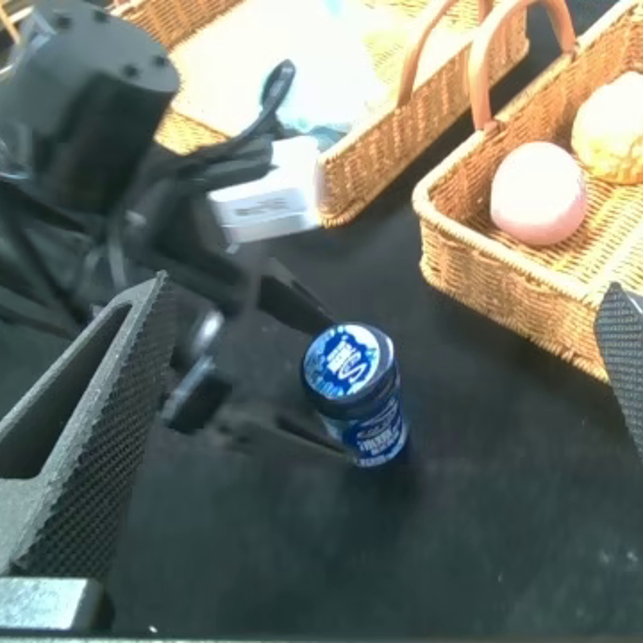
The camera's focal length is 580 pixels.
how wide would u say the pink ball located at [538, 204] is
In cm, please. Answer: 6.0
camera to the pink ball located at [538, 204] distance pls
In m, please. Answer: 0.383
